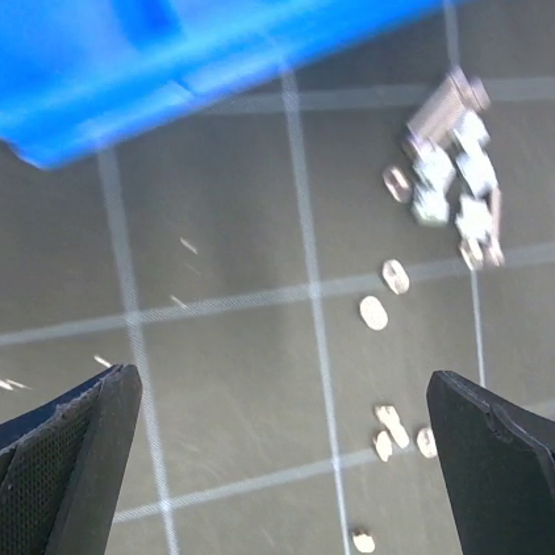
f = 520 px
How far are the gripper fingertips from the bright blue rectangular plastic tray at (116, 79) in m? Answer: 0.129 m
